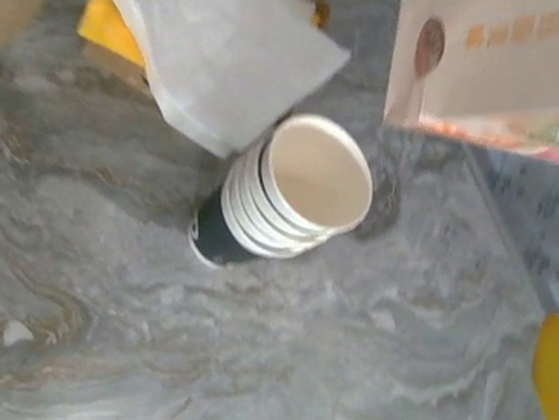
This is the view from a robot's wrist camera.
the cup at (272,213) physical width = 8.6 cm.
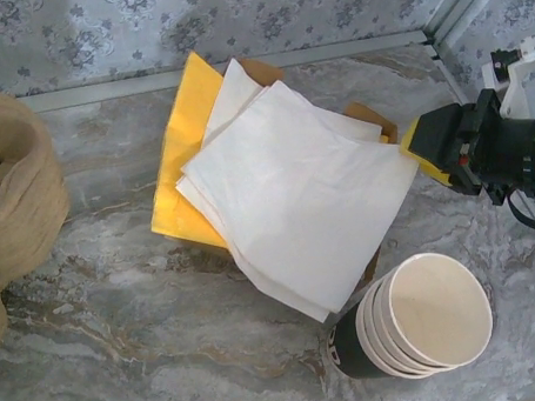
the white napkin at (308,198) physical width = 19.0 cm.
